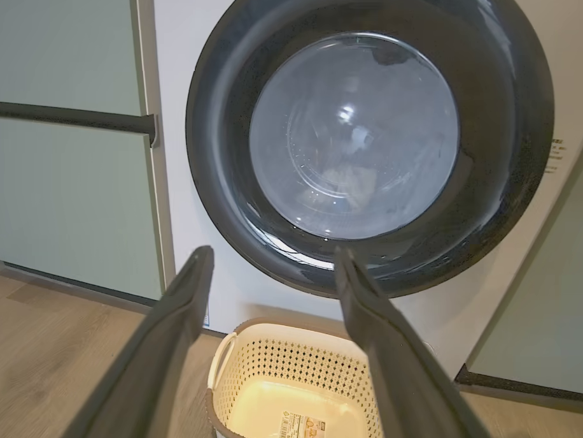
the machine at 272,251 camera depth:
20.9 in
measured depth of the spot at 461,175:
16.3 in
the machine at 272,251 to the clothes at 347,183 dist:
6.5 in
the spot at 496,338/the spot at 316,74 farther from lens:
the spot at 496,338
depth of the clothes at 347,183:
19.6 in
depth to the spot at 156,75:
18.1 in
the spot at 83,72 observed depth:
18.9 in
